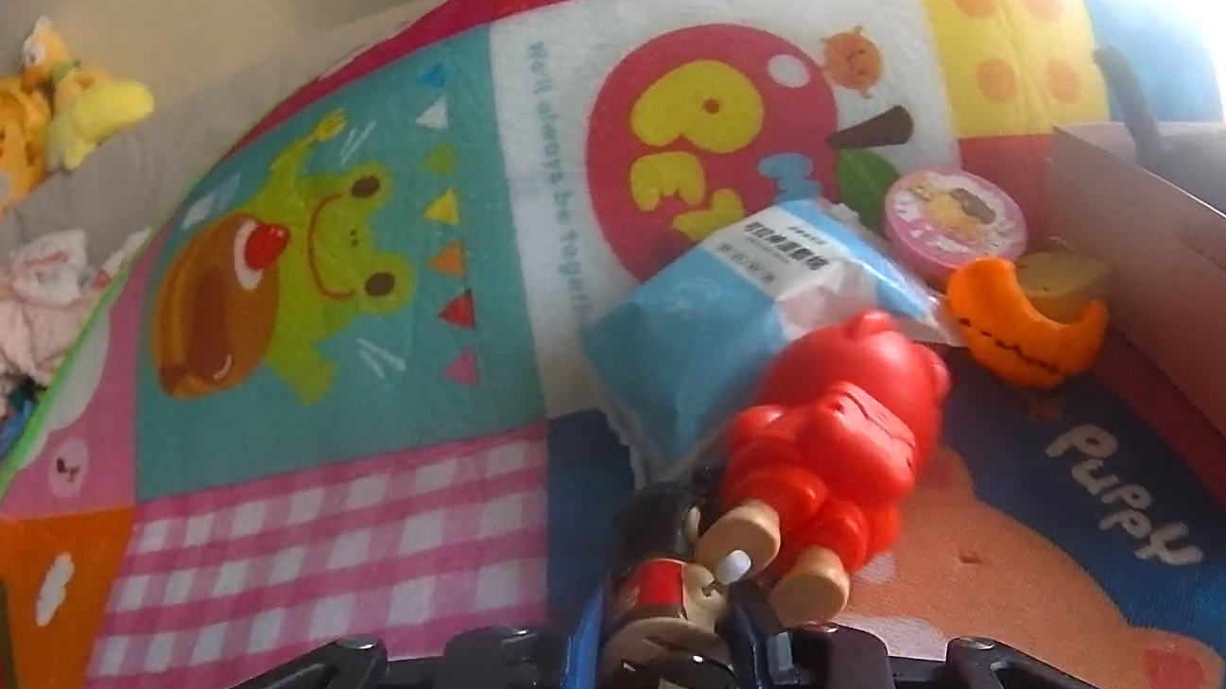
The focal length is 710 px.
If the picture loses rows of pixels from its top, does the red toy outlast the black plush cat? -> Yes
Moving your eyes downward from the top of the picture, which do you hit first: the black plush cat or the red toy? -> The black plush cat
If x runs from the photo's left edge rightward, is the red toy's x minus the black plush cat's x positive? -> No
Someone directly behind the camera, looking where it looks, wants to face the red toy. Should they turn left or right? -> Right
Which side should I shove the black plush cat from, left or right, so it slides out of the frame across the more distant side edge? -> Right
